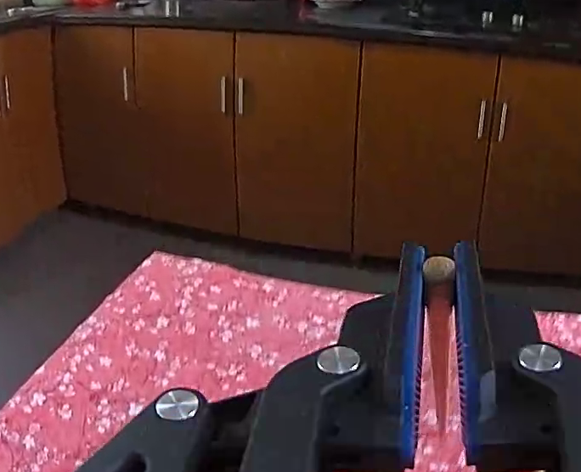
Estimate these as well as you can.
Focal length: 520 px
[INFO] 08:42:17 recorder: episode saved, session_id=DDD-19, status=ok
How much distance separates the camera from pixel (510, 12)? Roughly is fine. Answer in a sentence.
The z-distance from the camera to pixel (510, 12) is 1.4 metres.
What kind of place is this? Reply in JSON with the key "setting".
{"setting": "kitchen"}
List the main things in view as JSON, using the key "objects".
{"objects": ["gripper", "wooden stick", "floral cloth", "cabinets", "cabinet handles", "dark countertop", "grey floor"]}
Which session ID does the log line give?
The session ID is DDD-19.
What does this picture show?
A black and blue gripper holds a slim wooden stick above a pink floral cloth, with brown kitchen cabinets behind it.
Given pixel (539, 182) and the floral tablecloth @ (145, 338), return the one farther from the camera. Answer in a sentence.
Between pixel (539, 182) and the floral tablecloth @ (145, 338), the more distant from the lens is pixel (539, 182).
From the camera, how far is pixel (234, 56)? Roughly is fine. Answer in a sentence.
The camera depth at pixel (234, 56) is 1.4 metres.
